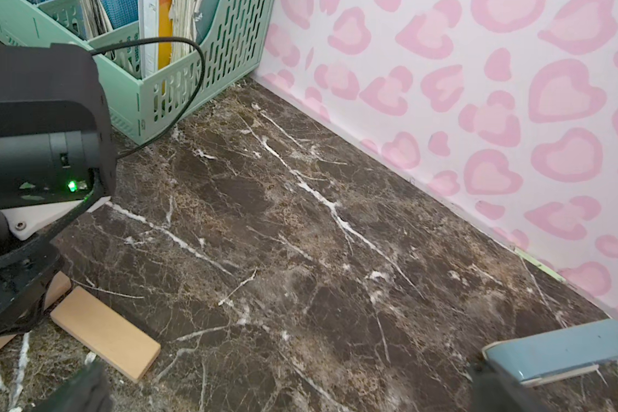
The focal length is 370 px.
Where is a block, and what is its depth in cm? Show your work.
Pixel: (93, 324)
Opposite edges: (62, 301), (149, 365)
Size in pixels = √((149 − 62)² + (365 − 301)²) = 108 px
Actual size ≈ 9.0 cm
Distance = focal length × actual size / size in pixels = 370 × 9.0 / 108 = 30.8 cm
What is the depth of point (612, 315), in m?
0.505
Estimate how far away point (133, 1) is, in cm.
44.9
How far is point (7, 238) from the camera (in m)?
0.214
